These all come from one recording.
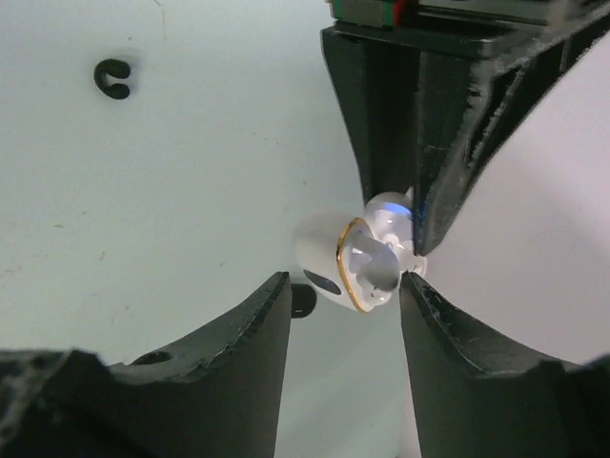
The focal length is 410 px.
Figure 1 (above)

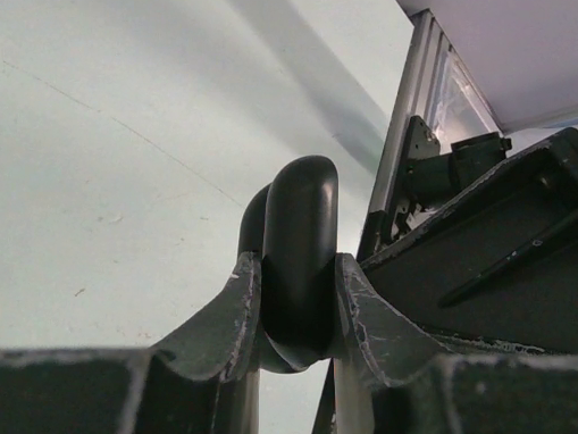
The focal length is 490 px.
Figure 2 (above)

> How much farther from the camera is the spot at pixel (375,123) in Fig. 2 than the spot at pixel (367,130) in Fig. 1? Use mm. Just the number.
447
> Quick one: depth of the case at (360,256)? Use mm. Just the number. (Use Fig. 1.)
155
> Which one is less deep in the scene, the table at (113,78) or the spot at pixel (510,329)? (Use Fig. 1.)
table at (113,78)
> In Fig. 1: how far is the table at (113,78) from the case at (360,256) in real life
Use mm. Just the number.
244
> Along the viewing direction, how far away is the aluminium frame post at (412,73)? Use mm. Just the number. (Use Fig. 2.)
682
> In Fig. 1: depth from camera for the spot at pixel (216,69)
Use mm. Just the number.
358
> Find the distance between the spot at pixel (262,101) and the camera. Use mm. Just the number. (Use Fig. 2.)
461
